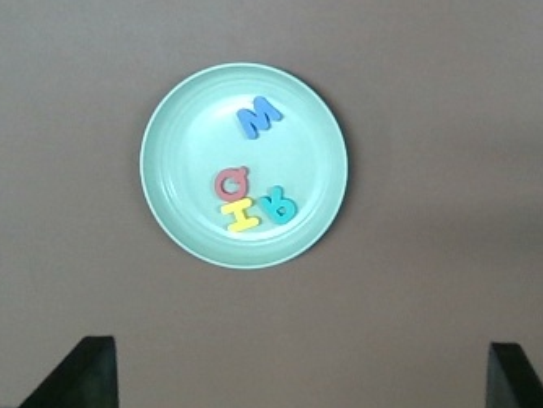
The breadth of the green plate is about 7.8 inches.
